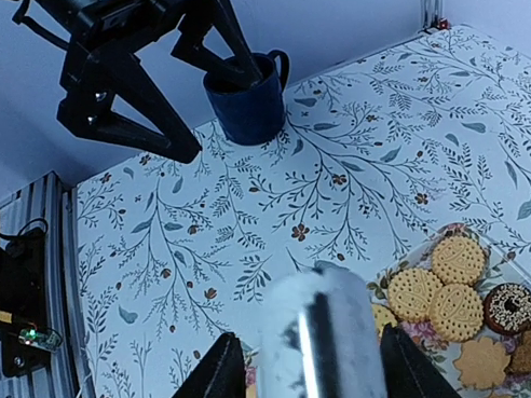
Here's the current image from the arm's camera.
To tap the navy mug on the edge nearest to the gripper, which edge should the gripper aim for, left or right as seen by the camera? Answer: Right
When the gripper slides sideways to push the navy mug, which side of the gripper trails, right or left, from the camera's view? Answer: Right
